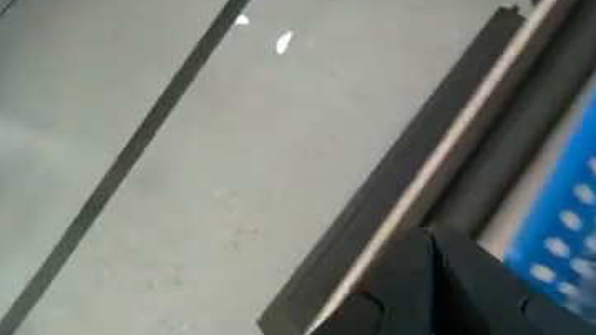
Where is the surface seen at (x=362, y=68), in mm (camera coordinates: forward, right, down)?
(1201, 149, -223)

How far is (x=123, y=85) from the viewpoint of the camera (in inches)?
65.44

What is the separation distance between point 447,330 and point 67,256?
163.0cm

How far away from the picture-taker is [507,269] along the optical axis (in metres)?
0.080

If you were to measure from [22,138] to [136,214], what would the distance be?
0.661 metres

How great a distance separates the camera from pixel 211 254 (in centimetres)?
129.6

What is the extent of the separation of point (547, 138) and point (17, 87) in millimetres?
2111

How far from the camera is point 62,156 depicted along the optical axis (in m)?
1.727

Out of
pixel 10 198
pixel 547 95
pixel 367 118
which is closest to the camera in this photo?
pixel 547 95

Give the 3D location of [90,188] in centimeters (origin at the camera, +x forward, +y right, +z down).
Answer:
(161.2, -57.5, 5.6)

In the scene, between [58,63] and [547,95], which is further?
[58,63]

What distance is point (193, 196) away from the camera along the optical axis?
4.528 ft

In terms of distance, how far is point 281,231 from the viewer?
3.951ft

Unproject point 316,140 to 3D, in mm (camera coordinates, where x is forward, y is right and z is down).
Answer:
(1218, 45, -62)

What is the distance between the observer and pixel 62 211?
1.650m

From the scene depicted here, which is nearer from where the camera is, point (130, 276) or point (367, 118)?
point (367, 118)

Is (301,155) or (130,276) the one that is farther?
(130,276)

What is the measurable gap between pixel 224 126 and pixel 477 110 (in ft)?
4.113

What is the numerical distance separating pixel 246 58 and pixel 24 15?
1.133 meters

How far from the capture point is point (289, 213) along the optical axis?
3.946 ft

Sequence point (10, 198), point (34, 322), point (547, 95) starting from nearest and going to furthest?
point (547, 95)
point (34, 322)
point (10, 198)

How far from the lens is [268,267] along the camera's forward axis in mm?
1198

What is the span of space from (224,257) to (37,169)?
32.93 inches
